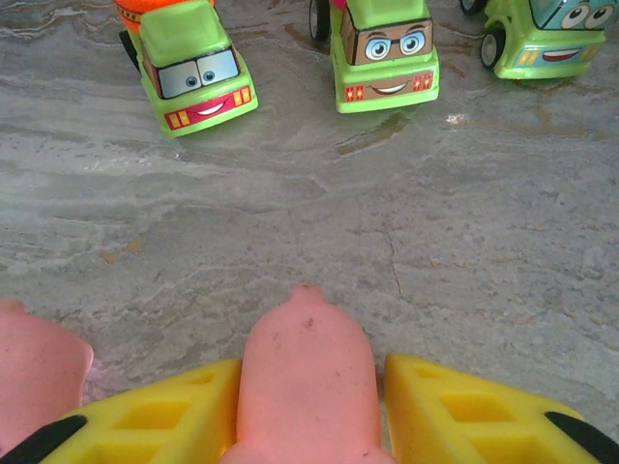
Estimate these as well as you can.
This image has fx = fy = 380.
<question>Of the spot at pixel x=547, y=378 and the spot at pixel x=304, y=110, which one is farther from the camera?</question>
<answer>The spot at pixel x=304, y=110.</answer>
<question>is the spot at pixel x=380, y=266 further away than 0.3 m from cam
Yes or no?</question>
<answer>No.</answer>
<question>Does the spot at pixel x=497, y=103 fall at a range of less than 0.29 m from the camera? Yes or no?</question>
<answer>Yes.</answer>
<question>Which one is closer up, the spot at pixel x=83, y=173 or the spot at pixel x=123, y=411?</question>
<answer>The spot at pixel x=123, y=411.</answer>
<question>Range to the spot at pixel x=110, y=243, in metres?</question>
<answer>0.107 m.</answer>
